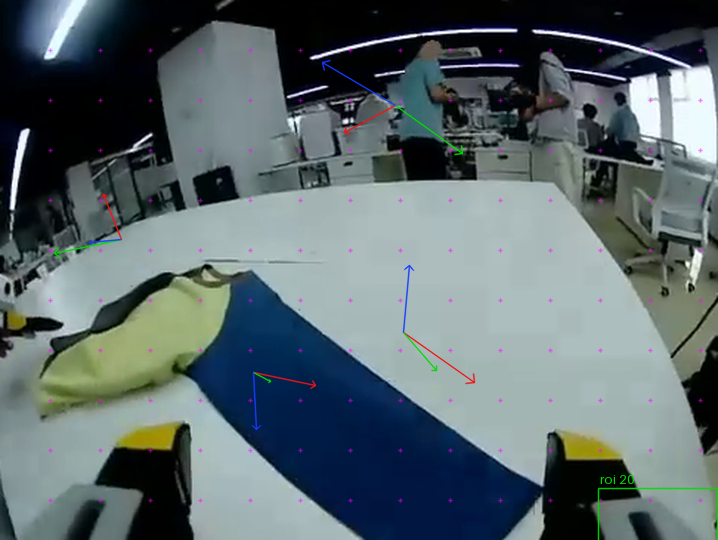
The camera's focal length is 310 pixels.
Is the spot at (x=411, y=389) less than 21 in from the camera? yes
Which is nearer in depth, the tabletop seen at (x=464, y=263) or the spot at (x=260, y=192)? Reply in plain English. Weighing the tabletop seen at (x=464, y=263) against the spot at (x=260, y=192) for camera distance, the nearer is the tabletop seen at (x=464, y=263).
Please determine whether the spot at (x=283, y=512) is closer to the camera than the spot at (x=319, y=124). yes
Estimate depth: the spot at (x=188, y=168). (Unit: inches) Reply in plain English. The range from the camera to the spot at (x=188, y=168) is 111.5 in.
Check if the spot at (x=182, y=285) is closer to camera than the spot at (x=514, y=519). no
